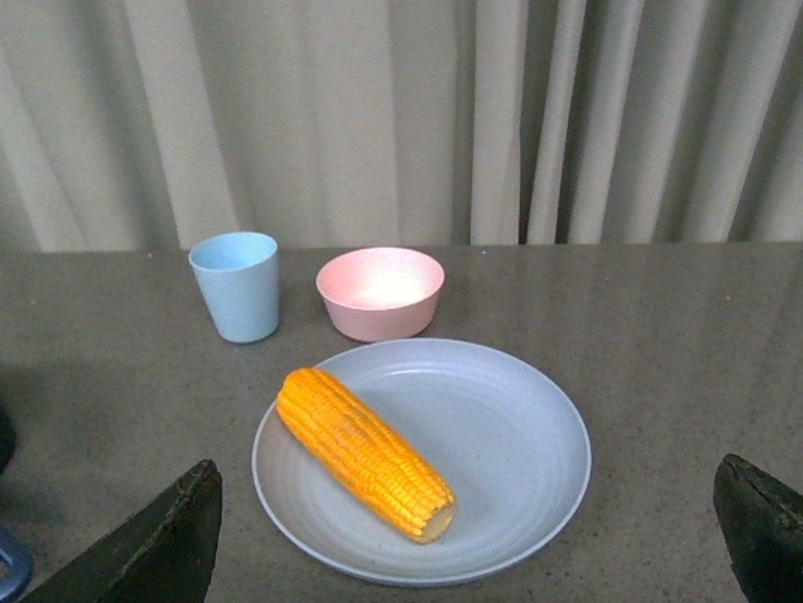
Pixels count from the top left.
What's the z-distance of the corn from the camera? Roughly is fine.
Answer:
370mm.
Say how far the tool tip is from the plate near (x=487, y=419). Roughly is fine.
Answer:
I'd put it at 360mm.
Which way should I jog the tool to line it up with the corn, left or right?
Answer:
That's left.
